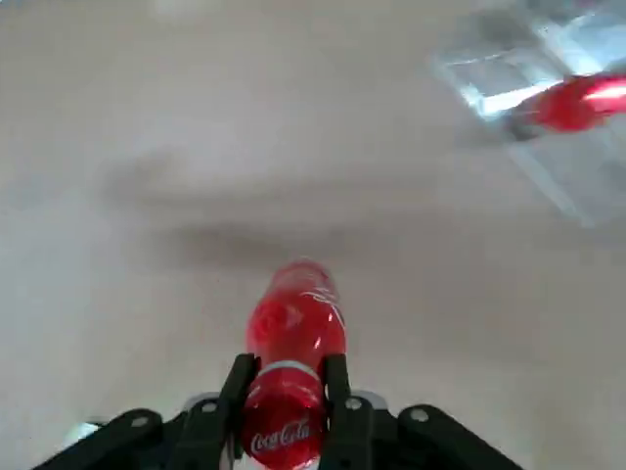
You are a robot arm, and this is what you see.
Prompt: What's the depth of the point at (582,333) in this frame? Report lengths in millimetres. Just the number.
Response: 523

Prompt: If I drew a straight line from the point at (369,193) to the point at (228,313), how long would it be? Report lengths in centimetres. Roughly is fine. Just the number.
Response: 35

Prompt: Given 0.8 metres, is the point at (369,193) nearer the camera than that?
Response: Yes.

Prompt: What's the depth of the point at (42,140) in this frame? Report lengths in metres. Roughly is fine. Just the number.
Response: 0.74

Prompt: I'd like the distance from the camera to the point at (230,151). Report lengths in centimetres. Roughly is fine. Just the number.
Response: 62

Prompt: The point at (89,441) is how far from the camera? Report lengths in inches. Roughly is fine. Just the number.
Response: 4

